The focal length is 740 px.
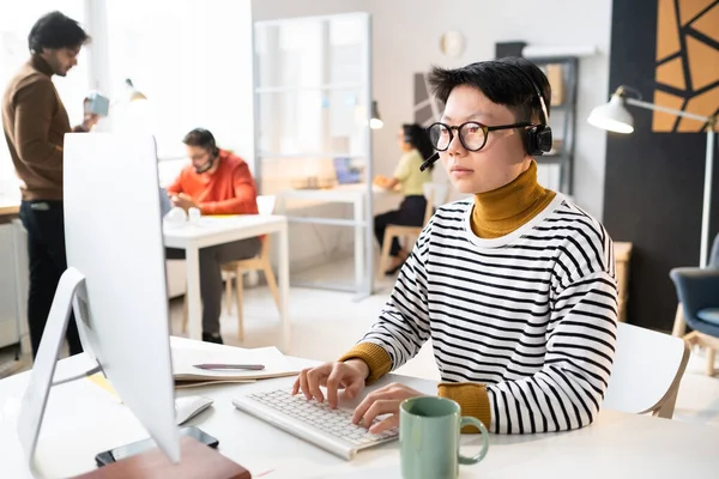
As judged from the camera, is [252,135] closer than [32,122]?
No

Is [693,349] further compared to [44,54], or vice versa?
[693,349]

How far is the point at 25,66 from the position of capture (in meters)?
2.95

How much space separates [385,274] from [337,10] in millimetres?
2295

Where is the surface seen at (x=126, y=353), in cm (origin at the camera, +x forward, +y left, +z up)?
(86, 27, -13)

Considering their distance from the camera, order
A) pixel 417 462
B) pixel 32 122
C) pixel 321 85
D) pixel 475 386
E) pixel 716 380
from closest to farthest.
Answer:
pixel 417 462 < pixel 475 386 < pixel 32 122 < pixel 716 380 < pixel 321 85

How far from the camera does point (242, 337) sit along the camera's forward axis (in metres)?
4.09

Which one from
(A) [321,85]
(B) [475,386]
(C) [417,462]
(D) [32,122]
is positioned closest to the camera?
(C) [417,462]

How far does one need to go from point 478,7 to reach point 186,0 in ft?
7.98

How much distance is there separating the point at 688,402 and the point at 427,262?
7.42ft

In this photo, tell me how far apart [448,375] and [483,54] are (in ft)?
17.2

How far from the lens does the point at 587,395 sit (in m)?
1.08

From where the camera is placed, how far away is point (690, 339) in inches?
142

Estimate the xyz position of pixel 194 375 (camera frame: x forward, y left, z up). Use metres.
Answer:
(1.29, 0.29, -0.24)

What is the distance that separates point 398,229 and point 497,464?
15.2ft

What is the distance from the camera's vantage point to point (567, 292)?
115 cm

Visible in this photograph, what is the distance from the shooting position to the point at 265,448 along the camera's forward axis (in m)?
1.03

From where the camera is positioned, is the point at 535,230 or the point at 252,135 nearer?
the point at 535,230

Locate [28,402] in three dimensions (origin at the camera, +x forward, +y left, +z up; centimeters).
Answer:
(105, 47, -23)

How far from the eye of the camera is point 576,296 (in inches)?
44.9

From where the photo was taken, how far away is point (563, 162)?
5.88 metres

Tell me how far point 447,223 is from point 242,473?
67cm

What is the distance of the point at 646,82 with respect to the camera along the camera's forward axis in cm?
409
